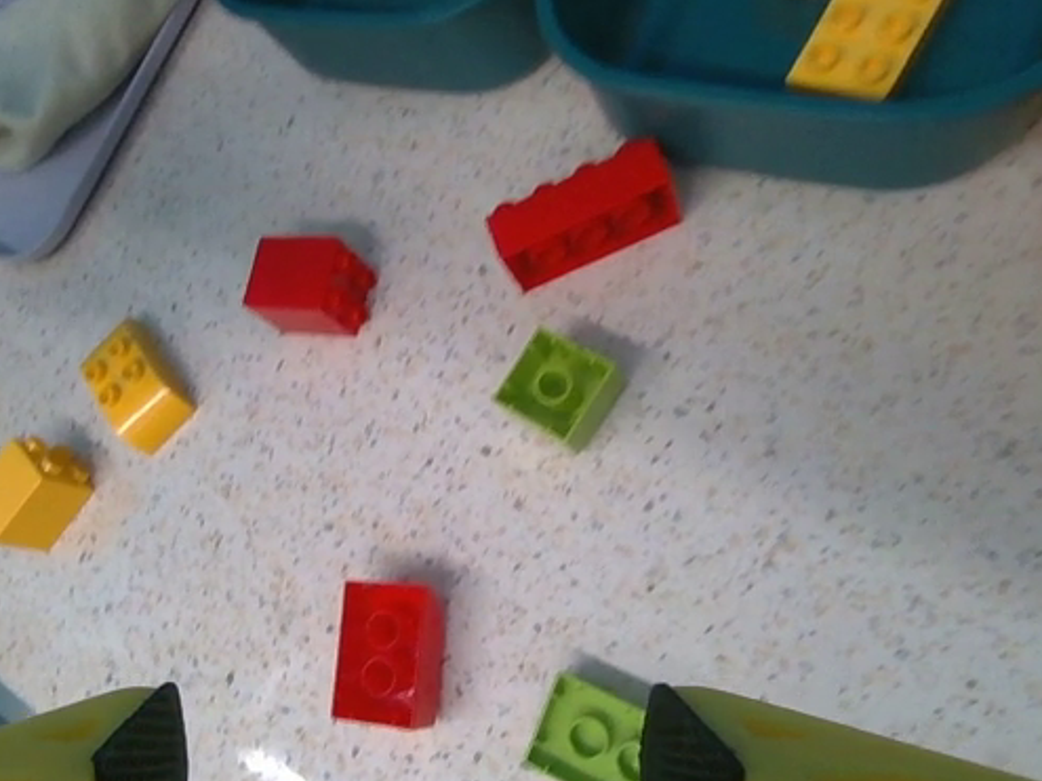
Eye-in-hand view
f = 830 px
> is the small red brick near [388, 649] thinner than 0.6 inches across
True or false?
false
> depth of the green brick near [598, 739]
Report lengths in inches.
10.2
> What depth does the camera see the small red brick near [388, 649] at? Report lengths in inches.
11.1
